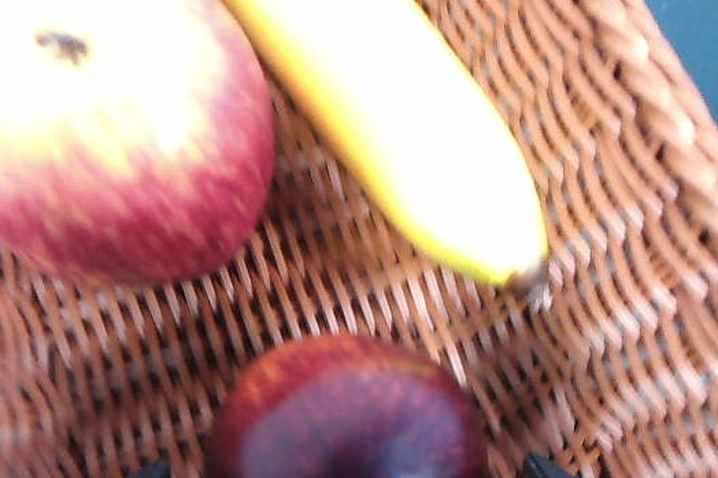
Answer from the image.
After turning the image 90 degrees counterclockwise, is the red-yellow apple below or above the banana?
Below
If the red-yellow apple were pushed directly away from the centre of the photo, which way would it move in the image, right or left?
Left
